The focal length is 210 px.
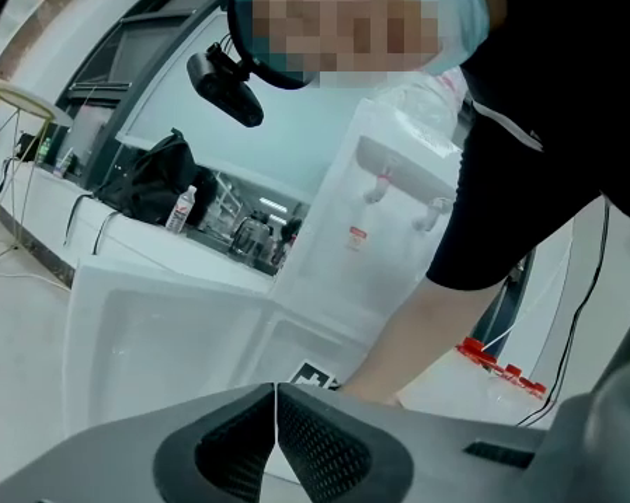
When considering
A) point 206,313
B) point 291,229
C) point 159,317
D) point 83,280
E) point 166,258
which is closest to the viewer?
point 83,280

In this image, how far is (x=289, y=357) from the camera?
415 mm

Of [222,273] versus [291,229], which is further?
[291,229]

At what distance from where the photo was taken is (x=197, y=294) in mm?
245

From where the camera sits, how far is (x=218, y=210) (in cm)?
110.2

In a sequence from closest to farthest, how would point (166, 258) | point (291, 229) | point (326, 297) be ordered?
point (326, 297)
point (166, 258)
point (291, 229)

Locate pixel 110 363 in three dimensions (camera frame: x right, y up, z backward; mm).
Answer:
(-230, -123, -150)

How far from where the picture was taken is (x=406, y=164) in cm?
43.2

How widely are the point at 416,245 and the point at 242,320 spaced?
0.380 m

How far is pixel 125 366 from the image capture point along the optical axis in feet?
0.563

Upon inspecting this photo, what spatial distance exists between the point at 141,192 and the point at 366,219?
0.939m

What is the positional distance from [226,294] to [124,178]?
3.236 ft

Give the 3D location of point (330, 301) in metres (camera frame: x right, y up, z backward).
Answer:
(0.032, -0.098, -0.406)

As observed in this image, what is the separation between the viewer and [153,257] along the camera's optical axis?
656 millimetres

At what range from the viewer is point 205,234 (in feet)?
3.383

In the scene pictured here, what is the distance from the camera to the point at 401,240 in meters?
0.439

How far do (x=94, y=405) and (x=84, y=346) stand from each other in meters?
0.092

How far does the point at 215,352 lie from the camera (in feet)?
1.050

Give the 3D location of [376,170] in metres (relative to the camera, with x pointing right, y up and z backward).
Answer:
(0.128, 0.167, -0.431)

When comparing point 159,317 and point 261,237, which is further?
point 261,237

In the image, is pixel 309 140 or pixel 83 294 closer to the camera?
pixel 83 294

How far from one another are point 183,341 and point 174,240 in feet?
1.842

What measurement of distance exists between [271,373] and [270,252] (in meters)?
0.619
